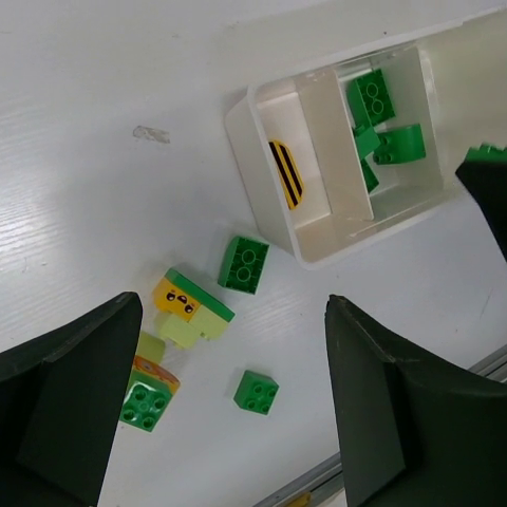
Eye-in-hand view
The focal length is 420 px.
If the image is read out row by row starting from the top, is the dark green lego at [401, 147] reached before the green brick at [256, 393]?
yes

Sweeping a vertical line from the image's left edge toward its right, would it reach the dark green lego at [401, 147] before the green brick at [256, 393]?
no

